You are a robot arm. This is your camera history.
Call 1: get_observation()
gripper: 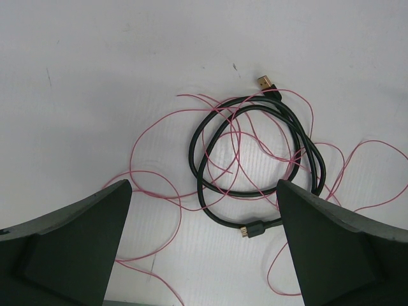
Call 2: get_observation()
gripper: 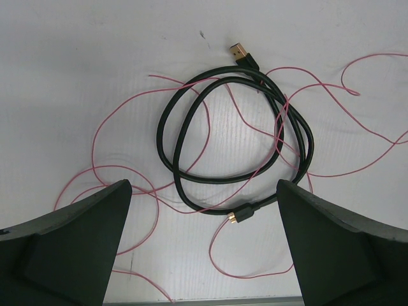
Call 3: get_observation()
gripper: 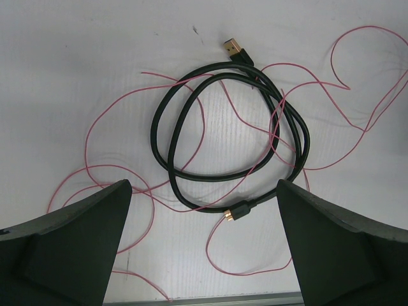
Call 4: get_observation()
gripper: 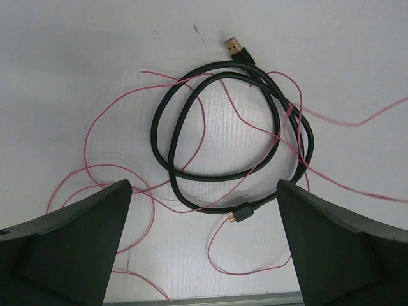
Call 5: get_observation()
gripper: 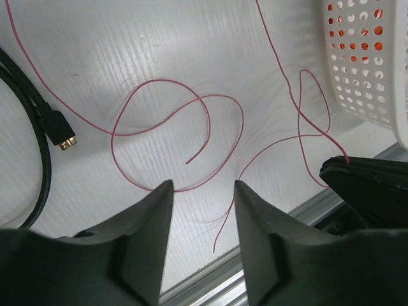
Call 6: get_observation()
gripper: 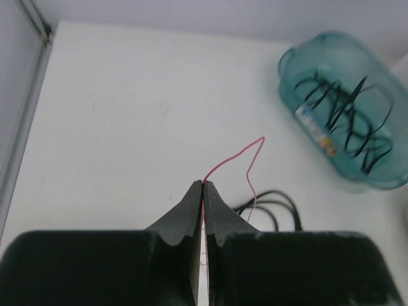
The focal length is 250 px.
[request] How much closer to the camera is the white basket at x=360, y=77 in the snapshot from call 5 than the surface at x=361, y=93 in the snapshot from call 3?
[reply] 4.4 cm
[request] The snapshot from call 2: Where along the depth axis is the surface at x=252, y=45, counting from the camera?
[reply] 22.9 cm
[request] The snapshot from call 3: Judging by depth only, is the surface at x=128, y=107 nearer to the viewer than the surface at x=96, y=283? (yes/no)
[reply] no
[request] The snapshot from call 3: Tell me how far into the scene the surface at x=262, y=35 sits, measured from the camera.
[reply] 22.7 cm
